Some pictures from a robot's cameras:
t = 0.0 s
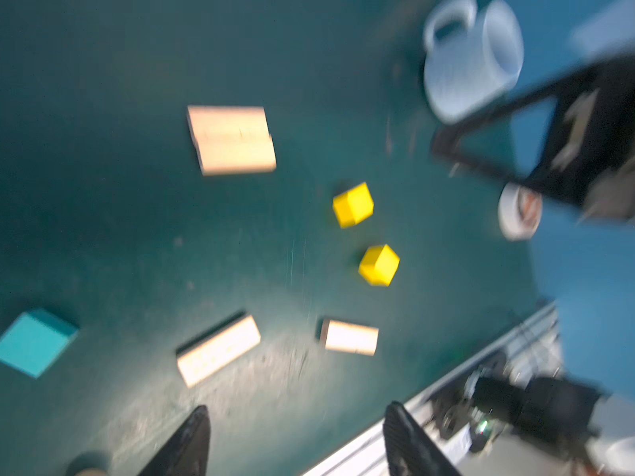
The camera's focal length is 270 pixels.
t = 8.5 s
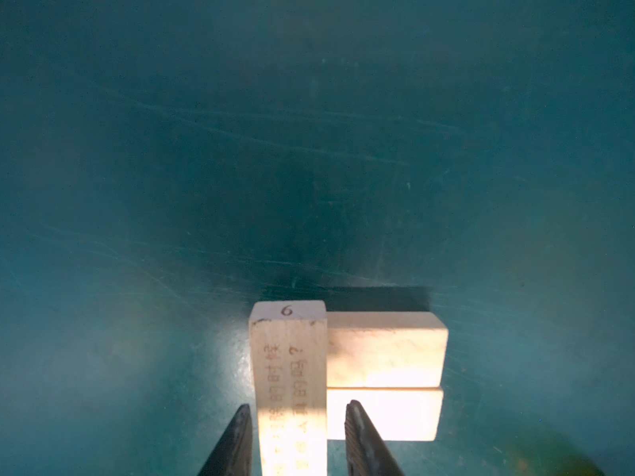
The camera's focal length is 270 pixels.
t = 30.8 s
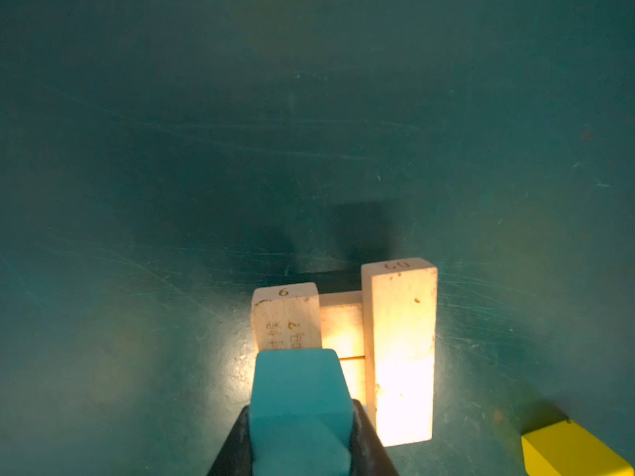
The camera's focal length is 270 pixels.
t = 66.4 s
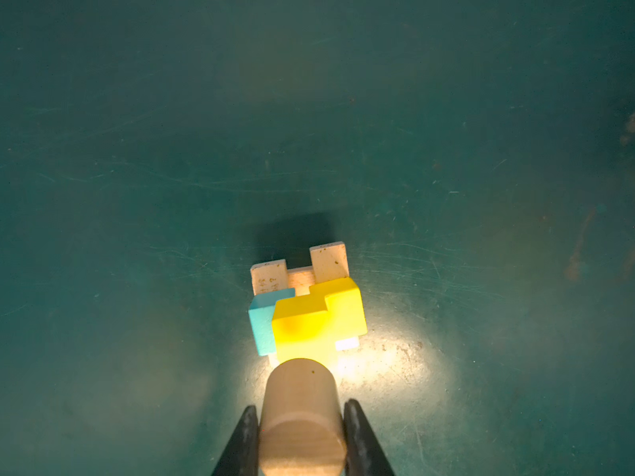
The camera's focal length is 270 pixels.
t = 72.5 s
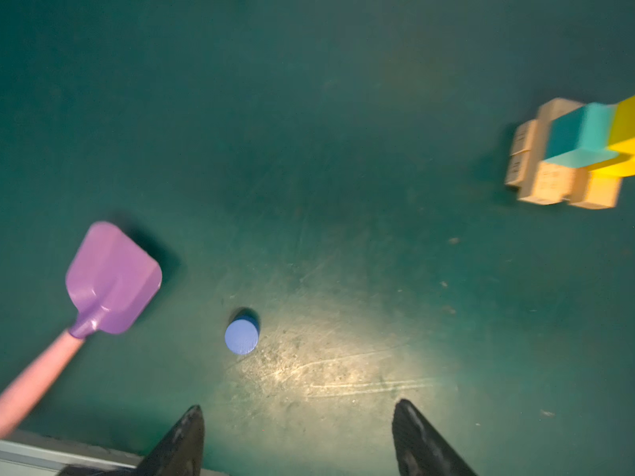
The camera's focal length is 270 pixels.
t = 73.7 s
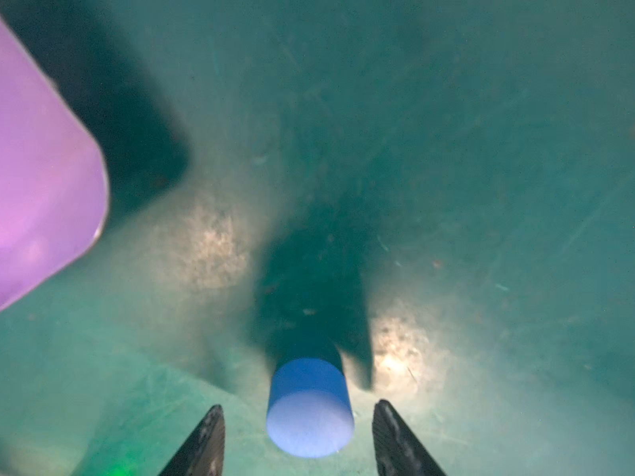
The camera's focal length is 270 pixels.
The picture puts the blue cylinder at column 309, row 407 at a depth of 80 mm.
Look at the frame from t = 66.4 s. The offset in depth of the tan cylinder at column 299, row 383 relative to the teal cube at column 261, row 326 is -75 mm.
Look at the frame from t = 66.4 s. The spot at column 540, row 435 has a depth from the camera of 252 mm.
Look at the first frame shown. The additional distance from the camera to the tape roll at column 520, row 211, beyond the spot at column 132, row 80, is 303 mm.
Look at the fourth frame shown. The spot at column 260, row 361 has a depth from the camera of 223 mm.
